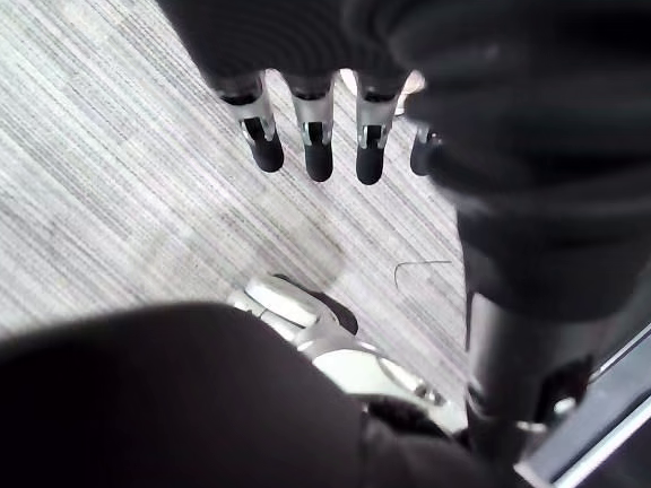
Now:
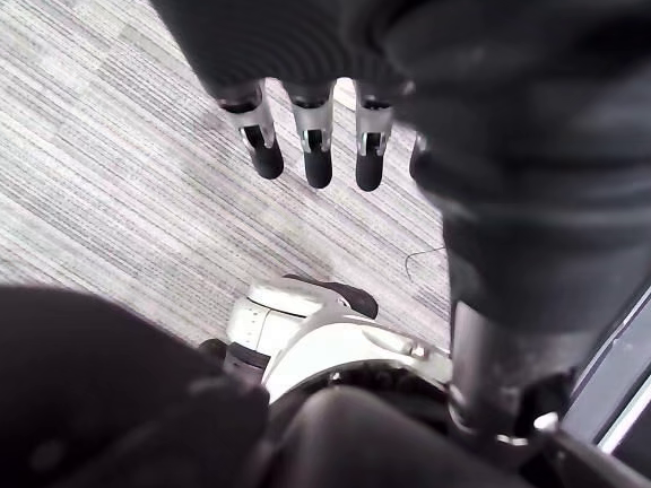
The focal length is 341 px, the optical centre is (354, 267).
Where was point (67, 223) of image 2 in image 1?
[66, 174]
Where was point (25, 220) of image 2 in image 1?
[25, 165]
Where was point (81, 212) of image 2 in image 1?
[81, 166]
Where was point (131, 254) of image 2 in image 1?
[124, 216]
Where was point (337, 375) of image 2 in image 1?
hidden
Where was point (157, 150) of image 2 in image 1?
[165, 116]
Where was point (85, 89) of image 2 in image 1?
[103, 43]
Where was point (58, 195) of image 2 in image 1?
[61, 146]
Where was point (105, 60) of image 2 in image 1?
[127, 16]
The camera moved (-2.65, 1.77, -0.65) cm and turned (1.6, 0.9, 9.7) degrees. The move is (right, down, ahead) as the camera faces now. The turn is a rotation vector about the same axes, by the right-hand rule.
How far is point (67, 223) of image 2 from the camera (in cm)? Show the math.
In image 1: (66, 174)
Lens distortion: small
Corrected for the turn = (66, 174) rotated by (-1.6, -0.9, -9.7) degrees = (47, 233)
Shift in x = 47 - 67 = -20 px
Pixels from centre = 47 - 354 = -307 px
Depth = (focal length · move right - pixels from centre · move ahead) / shift = (341 · (-2.65) - (-307) · (-0.65)) / (-20) = (-903.65 - 199.55) / (-20) = -1103.2 / (-20) = 55.2 cm
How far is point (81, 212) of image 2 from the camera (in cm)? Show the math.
In image 1: (81, 166)
Lens distortion: small
Corrected for the turn = (81, 166) rotated by (-1.6, -0.9, -9.7) degrees = (61, 223)
Shift in x = 61 - 81 = -20 px
Pixels from centre = 61 - 354 = -293 px
Depth = (focal length · move right - pixels from centre · move ahead) / shift = (341 · (-2.65) - (-293) · (-0.65)) / (-20) = (-903.65 - 190.45) / (-20) = -1094.1 / (-20) = 54.7 cm
